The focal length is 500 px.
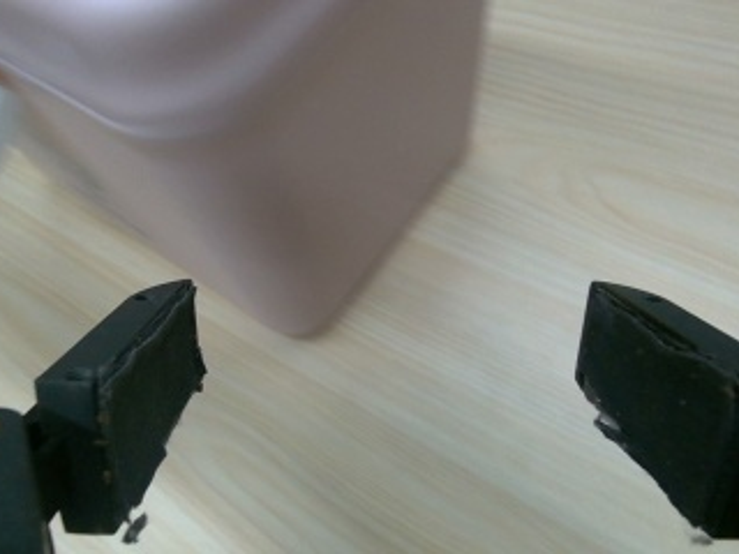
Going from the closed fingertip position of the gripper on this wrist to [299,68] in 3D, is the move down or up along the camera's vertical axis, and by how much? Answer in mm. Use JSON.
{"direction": "up", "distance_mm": 59}

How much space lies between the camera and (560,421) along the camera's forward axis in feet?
0.622

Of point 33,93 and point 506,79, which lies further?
point 506,79

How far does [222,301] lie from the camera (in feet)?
0.745

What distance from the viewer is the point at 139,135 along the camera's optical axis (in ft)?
0.379

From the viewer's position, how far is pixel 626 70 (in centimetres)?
27.6

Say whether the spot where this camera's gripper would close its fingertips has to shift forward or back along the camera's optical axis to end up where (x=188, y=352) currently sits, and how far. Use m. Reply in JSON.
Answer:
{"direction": "back", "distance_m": 0.024}

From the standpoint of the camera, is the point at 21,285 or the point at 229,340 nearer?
the point at 229,340

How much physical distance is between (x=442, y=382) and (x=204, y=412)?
0.320ft

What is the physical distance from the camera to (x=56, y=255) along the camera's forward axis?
0.249 m

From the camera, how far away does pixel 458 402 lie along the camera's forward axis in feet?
0.643

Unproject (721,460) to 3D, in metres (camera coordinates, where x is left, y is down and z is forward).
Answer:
(-0.046, 0.024, 0.068)

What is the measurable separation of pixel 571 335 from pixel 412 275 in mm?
69

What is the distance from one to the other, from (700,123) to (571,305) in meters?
0.124

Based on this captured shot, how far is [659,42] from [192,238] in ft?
0.902

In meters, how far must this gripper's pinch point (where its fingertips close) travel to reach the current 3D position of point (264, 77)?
0.059

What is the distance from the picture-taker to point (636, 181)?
0.786ft

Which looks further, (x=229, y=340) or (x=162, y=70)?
(x=229, y=340)

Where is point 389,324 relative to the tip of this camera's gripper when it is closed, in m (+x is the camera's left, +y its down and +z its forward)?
(-0.005, 0.014, 0.102)

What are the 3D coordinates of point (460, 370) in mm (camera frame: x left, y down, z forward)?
(-36, 37, 202)

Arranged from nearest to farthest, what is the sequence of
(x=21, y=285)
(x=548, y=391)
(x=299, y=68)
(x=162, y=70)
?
(x=162, y=70), (x=299, y=68), (x=548, y=391), (x=21, y=285)

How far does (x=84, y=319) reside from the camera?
229mm

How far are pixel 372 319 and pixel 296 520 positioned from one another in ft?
0.274

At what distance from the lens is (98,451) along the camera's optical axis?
0.209ft

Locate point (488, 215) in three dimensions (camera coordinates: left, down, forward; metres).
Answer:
(-0.055, -0.029, 0.237)

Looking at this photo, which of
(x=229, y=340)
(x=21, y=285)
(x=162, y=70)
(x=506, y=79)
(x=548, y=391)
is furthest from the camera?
(x=506, y=79)

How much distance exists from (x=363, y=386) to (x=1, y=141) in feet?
0.497
